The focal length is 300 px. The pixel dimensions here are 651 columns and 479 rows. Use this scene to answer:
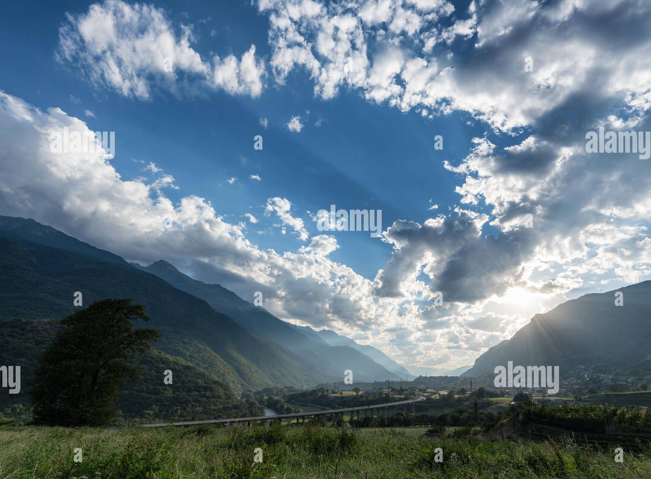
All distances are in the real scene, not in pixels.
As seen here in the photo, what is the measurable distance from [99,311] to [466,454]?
3265 centimetres

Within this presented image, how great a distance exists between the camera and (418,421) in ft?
242

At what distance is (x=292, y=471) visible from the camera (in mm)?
7715

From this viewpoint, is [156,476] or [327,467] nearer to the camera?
[156,476]

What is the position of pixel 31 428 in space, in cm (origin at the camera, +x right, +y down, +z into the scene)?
(-1769, 1154, 1954)

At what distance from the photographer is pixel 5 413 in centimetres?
6237

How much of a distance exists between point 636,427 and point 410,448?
4771 cm

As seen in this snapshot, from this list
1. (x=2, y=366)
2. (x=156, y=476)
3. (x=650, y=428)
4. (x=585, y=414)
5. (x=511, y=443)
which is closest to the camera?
(x=156, y=476)

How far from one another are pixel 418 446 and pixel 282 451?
4.96 m

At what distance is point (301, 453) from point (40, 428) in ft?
59.5

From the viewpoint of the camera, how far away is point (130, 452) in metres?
6.44

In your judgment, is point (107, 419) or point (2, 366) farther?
point (2, 366)

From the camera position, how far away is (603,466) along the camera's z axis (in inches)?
260

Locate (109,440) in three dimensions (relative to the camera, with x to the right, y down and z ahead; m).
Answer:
(-7.79, 7.37, 11.47)

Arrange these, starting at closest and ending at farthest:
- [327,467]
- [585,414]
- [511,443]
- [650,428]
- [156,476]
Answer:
1. [156,476]
2. [327,467]
3. [511,443]
4. [650,428]
5. [585,414]

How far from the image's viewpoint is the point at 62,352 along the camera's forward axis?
1067 inches

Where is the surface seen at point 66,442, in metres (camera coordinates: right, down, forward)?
(-8.67, 6.89, 10.75)

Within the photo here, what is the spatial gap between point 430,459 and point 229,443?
25.7ft

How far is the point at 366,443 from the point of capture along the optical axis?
40.2 ft

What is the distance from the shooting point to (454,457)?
868 centimetres

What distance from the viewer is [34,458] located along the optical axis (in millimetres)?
7680

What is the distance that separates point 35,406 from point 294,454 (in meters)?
28.8

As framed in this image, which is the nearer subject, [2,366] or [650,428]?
[650,428]
